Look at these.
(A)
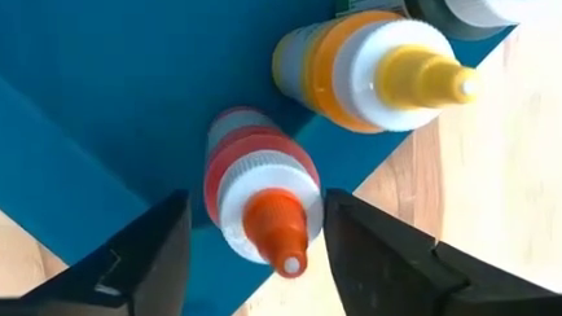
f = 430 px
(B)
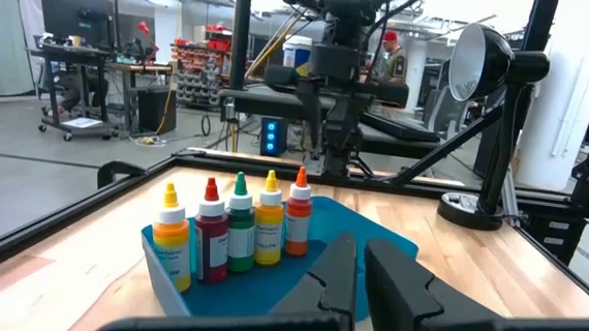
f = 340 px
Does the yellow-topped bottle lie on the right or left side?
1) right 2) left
2) left
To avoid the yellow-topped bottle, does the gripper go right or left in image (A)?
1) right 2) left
2) left
